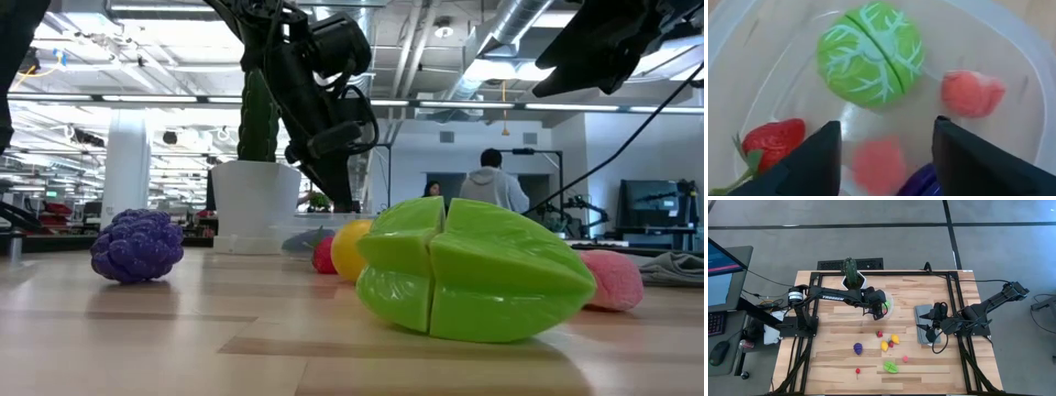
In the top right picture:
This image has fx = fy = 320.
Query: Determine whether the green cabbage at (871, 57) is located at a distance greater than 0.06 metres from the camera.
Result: yep
